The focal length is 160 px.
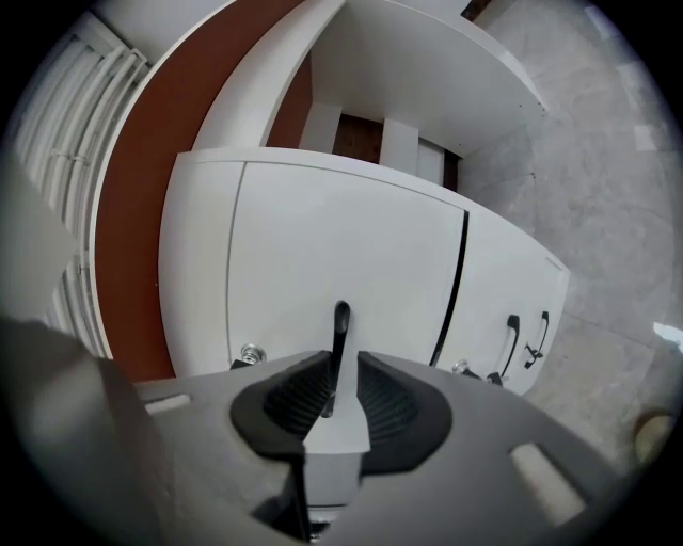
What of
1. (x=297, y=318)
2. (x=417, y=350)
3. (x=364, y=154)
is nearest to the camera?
(x=297, y=318)

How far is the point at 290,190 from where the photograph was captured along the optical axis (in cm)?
11.7

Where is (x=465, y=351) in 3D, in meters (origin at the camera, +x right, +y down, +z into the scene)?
(0.130, 0.084, 0.135)

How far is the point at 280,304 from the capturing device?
0.390ft

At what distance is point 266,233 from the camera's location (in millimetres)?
117

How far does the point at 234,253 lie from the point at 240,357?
95 millimetres

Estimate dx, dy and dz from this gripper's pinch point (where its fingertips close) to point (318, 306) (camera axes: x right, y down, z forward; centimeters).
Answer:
(-1.0, -2.8, 0.7)

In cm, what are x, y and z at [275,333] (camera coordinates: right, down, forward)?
(-5.4, 5.1, 12.3)

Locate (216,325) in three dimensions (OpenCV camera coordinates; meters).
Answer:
(-0.114, 0.049, 0.120)

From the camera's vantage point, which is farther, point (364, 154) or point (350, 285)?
point (364, 154)

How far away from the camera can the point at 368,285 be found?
11.7 cm

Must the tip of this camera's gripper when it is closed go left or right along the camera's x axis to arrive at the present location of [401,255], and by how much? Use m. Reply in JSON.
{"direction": "right", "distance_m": 0.052}

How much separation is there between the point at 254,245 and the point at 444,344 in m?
0.194

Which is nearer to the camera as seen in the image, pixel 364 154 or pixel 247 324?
pixel 247 324

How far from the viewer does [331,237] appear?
4.78 inches

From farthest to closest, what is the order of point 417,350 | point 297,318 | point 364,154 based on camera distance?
point 364,154, point 417,350, point 297,318

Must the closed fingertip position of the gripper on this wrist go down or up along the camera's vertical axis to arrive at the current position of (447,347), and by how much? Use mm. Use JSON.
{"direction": "down", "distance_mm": 22}

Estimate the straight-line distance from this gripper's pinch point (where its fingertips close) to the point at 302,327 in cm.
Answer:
2.6

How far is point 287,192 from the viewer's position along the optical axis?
0.117m

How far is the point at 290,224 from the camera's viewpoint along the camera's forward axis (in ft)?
0.388

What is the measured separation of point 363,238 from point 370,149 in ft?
2.435

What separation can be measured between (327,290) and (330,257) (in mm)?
26

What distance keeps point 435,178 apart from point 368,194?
0.767 metres

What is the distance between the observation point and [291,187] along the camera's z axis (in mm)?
117

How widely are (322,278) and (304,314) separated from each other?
29mm

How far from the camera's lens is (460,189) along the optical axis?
628 mm
